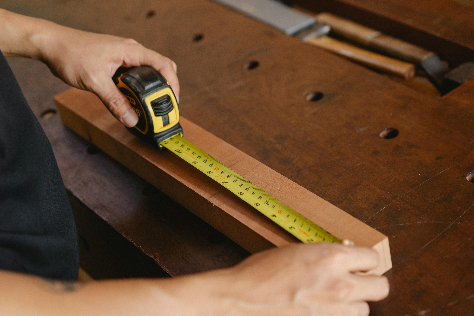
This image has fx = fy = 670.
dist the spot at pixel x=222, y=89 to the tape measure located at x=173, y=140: 130 mm
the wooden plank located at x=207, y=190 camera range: 606 mm
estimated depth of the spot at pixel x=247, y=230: 572 mm
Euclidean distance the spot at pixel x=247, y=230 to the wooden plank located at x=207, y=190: 59 mm
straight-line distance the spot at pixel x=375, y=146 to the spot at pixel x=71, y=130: 344 mm
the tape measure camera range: 653 mm
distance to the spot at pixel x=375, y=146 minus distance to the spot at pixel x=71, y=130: -121 mm
